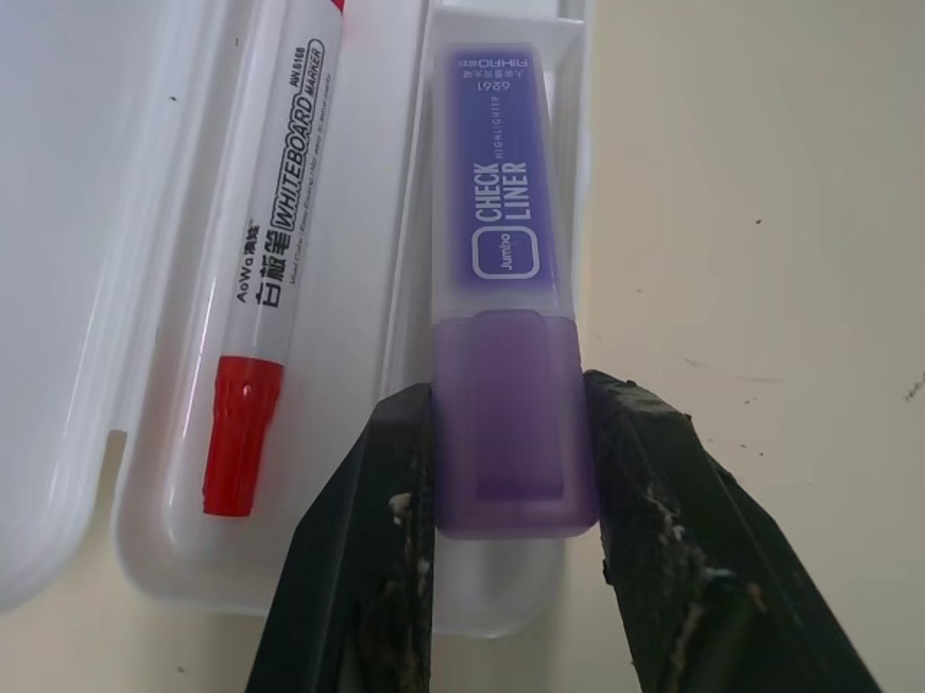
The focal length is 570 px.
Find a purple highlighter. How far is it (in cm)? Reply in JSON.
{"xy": [515, 472], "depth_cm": 8.5}
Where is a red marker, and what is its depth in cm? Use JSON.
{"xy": [255, 352], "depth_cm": 11.8}
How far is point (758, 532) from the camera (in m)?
0.06
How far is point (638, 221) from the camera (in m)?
0.14
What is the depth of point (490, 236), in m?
0.10
